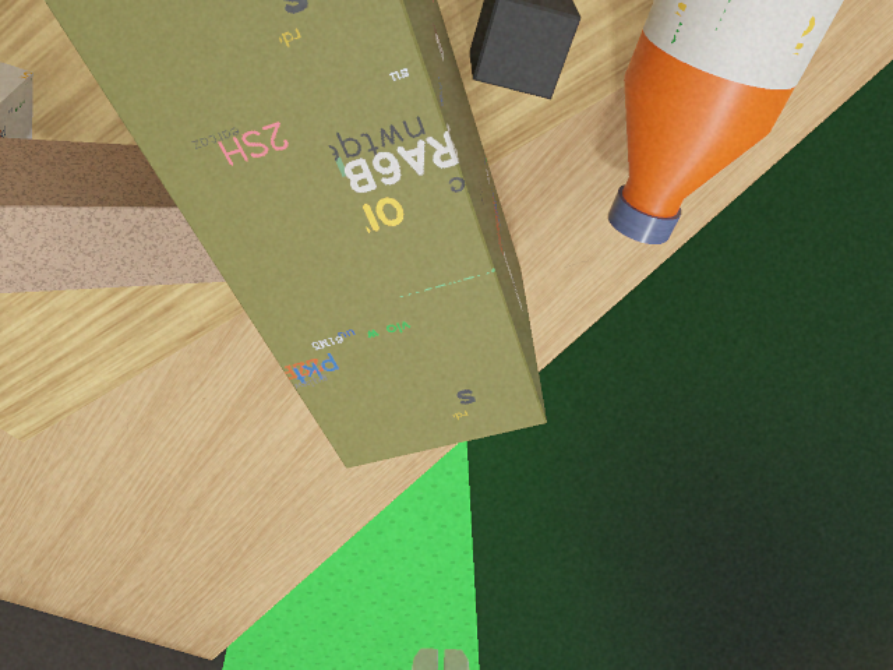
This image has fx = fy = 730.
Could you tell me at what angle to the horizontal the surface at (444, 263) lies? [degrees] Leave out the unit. 0
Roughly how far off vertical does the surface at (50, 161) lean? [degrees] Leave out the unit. 0
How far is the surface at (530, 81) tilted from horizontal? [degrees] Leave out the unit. 0
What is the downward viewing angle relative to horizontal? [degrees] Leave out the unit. 49
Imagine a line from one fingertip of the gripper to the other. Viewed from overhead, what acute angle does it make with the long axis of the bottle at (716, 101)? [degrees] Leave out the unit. 78
